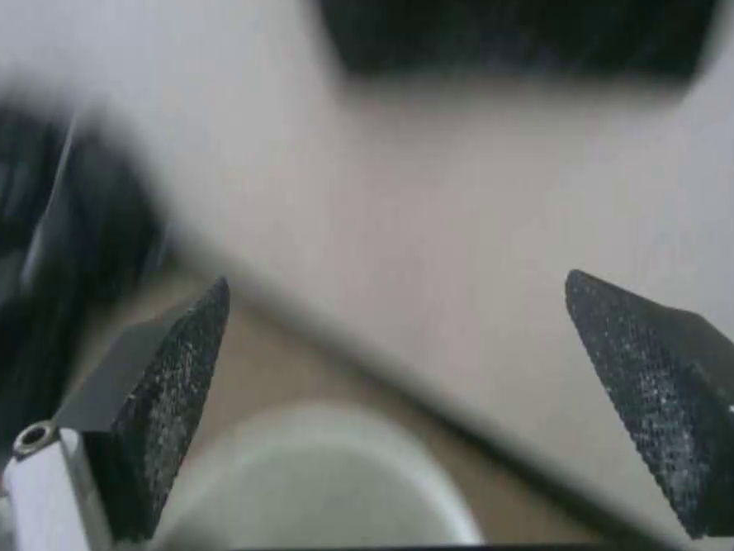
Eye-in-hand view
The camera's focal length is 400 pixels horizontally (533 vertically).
is the camera less than 70 centimeters away from the point at x=523, y=296
Yes
Estimate depth: the point at x=302, y=263.
63.1 centimeters
Which is further into the scene, the point at x=322, y=77 or the point at x=533, y=239?
The point at x=322, y=77
